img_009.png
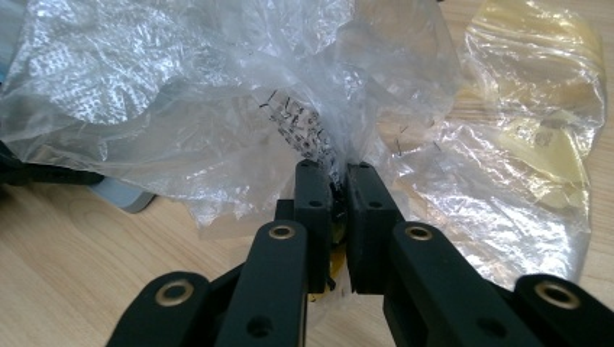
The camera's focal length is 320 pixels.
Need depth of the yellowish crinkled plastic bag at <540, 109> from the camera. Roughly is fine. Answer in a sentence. From the lens, the yellowish crinkled plastic bag at <540, 109> is about 212 millimetres away.
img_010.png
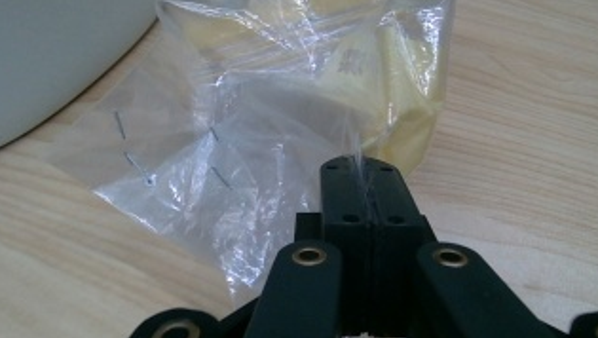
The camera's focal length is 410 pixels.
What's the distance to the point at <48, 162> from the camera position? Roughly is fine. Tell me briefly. The point at <48, 162> is at a depth of 182 millimetres.
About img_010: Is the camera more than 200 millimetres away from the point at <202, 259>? Nope
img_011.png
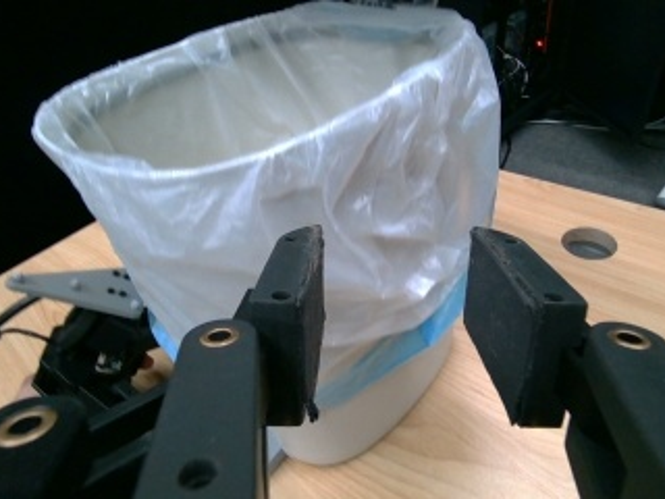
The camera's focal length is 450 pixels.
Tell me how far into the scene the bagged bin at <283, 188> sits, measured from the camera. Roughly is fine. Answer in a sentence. The z-distance from the camera to the bagged bin at <283, 188> is 156 millimetres.
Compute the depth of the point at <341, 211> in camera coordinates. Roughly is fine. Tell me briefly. The depth of the point at <341, 211> is 173 millimetres.
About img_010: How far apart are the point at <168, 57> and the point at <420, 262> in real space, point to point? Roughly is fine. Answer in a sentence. Between the point at <168, 57> and the point at <420, 262>, the distance is 176 millimetres.
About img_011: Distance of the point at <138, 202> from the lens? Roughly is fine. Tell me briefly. The point at <138, 202> sits 159 millimetres from the camera.
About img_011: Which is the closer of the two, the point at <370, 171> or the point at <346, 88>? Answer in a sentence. Weighing the point at <370, 171> against the point at <346, 88> for camera distance, the nearer is the point at <370, 171>.
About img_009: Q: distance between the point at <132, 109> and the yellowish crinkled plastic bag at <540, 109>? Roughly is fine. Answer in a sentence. The distance separating the point at <132, 109> and the yellowish crinkled plastic bag at <540, 109> is roughly 245 millimetres.
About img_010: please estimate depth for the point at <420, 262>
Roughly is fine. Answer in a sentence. Seen from the camera, the point at <420, 262> lies at a depth of 72 millimetres.
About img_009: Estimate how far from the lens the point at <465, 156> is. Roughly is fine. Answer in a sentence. Looking through the camera, the point at <465, 156> is about 214 millimetres away.
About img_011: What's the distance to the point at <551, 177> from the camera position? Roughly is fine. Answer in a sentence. The z-distance from the camera to the point at <551, 177> is 1568 millimetres.
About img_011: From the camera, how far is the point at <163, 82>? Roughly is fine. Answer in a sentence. The distance from the camera to the point at <163, 82> is 288 millimetres.
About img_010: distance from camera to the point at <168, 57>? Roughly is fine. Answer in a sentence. Measured from the camera, the point at <168, 57> is 208 millimetres away.
